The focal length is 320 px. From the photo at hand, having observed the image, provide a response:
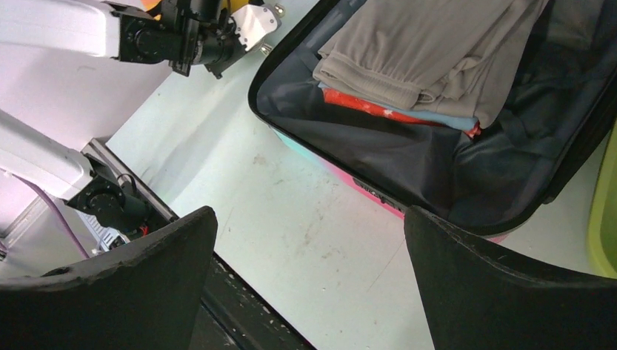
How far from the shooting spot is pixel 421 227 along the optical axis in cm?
12.6

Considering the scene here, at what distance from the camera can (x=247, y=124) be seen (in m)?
0.614

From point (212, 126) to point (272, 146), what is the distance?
155 millimetres

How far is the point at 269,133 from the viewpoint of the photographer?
584mm

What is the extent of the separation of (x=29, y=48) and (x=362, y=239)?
0.710 meters

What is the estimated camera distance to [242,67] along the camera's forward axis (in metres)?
0.693

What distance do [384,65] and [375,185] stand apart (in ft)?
0.608

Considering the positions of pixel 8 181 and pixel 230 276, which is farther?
pixel 8 181

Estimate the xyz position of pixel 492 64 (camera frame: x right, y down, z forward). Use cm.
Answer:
(23.6, -14.1, 40.3)

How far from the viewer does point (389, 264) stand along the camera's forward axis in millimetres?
416

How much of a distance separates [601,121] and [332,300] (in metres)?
0.355

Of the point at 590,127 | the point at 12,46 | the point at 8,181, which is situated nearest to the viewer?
the point at 590,127

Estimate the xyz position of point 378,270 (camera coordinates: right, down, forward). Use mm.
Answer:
(91, 125, 417)

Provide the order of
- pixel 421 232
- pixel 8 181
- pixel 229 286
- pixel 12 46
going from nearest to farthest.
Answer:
pixel 421 232, pixel 229 286, pixel 12 46, pixel 8 181

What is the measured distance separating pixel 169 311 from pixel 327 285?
35.1cm

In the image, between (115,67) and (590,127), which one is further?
(115,67)

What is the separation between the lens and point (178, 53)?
0.456m

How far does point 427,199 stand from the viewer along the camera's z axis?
0.332 meters

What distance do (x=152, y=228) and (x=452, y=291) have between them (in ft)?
1.878

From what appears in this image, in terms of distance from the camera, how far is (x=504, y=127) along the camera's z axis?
39.2 cm

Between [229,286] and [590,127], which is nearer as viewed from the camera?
[590,127]

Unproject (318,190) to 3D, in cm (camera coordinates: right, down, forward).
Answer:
(1.6, 2.5, 49.8)

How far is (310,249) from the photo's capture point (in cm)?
46.0
